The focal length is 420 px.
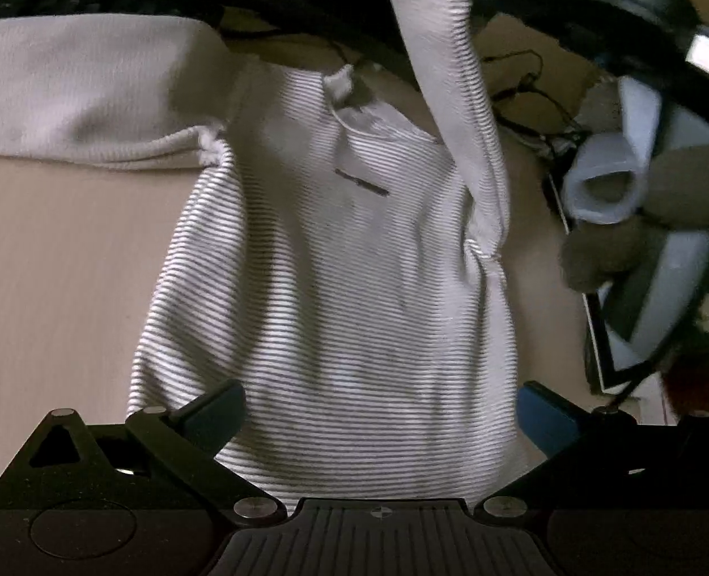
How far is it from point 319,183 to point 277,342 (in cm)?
14.2

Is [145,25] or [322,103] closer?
[145,25]

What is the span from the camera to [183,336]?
0.722ft

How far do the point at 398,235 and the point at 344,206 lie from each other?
5.4cm

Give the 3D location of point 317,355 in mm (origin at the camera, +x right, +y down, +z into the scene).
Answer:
(-24, 43, 268)

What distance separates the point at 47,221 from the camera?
198 mm

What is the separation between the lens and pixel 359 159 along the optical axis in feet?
1.222

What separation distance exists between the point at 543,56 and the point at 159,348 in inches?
22.95

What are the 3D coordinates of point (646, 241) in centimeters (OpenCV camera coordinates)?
(11.6, -1.8, 14.0)

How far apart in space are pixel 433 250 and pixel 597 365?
0.962ft

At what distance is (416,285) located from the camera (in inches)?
13.80

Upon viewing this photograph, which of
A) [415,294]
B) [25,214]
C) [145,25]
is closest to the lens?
[25,214]

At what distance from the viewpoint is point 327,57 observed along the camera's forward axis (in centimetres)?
41.6

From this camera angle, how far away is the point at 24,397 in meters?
0.162

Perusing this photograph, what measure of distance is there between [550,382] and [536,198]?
29.2cm

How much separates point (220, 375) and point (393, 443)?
125 mm

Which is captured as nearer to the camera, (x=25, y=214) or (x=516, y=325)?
(x=25, y=214)

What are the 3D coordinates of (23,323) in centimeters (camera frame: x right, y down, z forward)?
(-17.5, 1.9, 17.4)

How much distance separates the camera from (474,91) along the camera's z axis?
190 millimetres

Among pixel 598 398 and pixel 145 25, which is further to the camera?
pixel 598 398

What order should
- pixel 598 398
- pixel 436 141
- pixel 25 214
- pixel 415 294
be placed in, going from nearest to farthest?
pixel 25 214
pixel 415 294
pixel 436 141
pixel 598 398

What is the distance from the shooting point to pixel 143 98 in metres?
0.228

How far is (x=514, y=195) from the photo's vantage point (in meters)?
0.543
